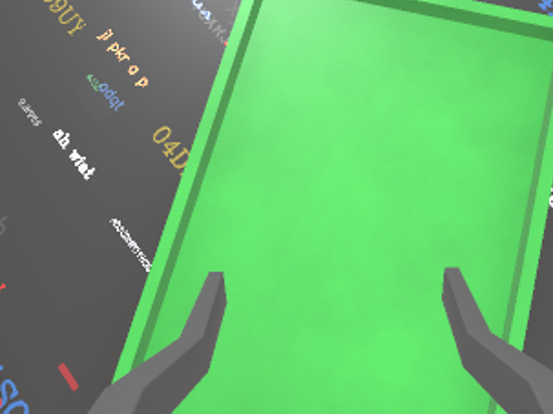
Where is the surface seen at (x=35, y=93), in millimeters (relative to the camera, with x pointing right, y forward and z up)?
(-127, 287, 61)

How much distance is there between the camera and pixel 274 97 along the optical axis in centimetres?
26.2

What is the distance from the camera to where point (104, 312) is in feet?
0.856

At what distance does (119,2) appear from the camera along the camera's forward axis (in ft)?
0.948

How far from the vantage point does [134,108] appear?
27.7 centimetres

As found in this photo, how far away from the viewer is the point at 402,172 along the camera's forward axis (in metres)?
0.245

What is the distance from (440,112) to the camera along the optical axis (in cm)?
24.7

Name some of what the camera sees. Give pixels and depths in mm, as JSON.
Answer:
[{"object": "tray", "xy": [356, 219], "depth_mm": 245}]

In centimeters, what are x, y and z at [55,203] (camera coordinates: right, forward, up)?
(-11.0, 27.5, 0.3)

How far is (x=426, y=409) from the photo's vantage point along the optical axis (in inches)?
8.95

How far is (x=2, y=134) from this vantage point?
0.286m
